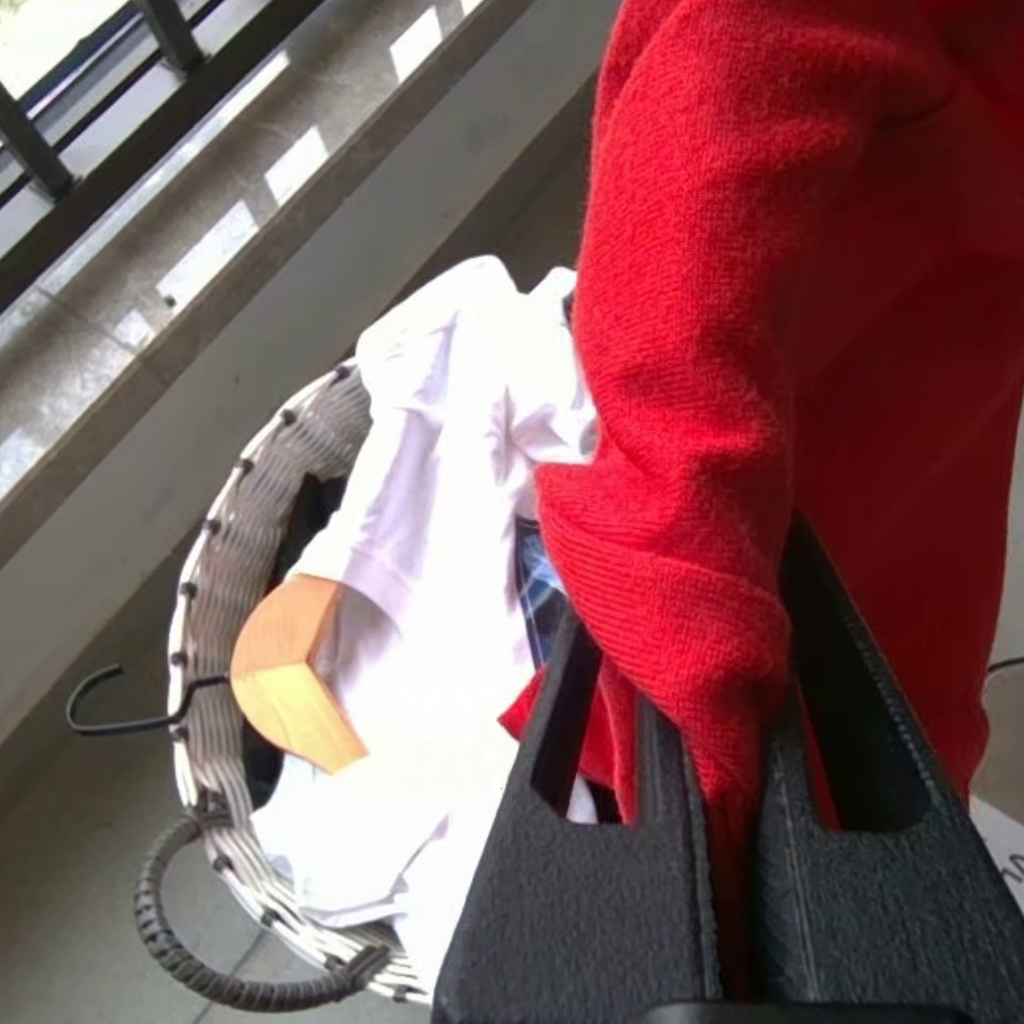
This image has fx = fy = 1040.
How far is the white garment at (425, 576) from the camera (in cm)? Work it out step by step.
Physical size ≈ 38.2 cm
Edge pixels: (336, 926), (505, 269)
Size in pixels = √((505 - 336)² + (926 - 269)²) = 678 px
Distance from the camera = focal length × physical size / size in pixels = 1040 × 38.2 / 678 = 58.6 cm
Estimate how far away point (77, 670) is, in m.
0.852
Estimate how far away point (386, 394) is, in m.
0.604
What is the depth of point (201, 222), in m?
0.748
